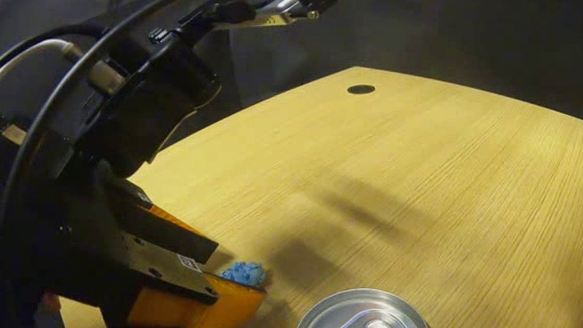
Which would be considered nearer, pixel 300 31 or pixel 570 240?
pixel 570 240

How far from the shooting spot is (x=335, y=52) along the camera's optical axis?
24.67 inches

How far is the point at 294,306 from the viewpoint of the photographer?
23.4 centimetres

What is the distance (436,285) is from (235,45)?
653 mm

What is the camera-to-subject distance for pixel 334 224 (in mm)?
304

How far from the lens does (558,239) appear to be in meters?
0.215

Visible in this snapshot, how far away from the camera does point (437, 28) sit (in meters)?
0.501

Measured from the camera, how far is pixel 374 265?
0.821 feet

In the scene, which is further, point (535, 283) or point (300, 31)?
point (300, 31)

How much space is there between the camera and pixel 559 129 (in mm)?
368

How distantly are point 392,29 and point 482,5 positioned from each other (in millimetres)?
167

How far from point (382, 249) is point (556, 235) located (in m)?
0.162

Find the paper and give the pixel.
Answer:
(243, 272)

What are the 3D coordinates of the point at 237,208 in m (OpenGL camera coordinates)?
(-0.059, -0.052, -0.358)

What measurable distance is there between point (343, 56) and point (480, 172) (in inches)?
16.04

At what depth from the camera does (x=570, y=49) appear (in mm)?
367

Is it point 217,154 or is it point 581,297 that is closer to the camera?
point 581,297

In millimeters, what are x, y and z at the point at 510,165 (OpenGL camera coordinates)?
(244, 7, -320)
